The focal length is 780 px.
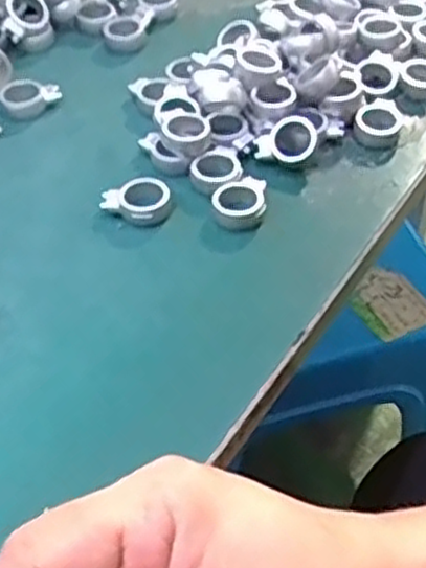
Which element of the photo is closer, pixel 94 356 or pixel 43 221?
pixel 94 356

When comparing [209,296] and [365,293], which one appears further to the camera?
[365,293]

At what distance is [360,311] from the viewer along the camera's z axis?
679mm

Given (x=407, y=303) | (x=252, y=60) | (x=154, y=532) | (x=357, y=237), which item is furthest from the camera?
(x=407, y=303)

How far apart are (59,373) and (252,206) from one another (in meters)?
0.128

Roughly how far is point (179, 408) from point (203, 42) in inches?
11.07

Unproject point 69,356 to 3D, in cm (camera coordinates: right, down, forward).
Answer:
(-6.1, 3.1, 33.9)

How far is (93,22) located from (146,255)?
0.684ft

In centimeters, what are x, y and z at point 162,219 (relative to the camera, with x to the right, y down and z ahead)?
(-2.5, -3.2, 39.7)

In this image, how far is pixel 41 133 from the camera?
0.457m

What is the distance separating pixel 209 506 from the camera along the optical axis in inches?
7.61

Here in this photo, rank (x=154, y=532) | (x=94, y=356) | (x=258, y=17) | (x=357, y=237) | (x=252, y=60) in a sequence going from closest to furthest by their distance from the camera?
(x=154, y=532) < (x=94, y=356) < (x=357, y=237) < (x=252, y=60) < (x=258, y=17)

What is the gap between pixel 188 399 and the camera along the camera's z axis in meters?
0.321

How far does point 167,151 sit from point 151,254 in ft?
0.213

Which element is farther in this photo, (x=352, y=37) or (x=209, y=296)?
(x=352, y=37)

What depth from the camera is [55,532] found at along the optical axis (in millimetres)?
187

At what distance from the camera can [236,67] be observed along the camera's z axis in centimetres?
43.6

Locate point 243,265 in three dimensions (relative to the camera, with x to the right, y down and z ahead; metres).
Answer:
(0.015, -0.009, 0.380)

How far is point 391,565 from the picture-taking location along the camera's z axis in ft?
0.676

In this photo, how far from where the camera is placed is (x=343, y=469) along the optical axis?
1105 mm

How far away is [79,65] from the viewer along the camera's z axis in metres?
0.502

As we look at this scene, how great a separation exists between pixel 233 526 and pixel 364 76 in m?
0.330

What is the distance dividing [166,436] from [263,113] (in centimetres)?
20.4
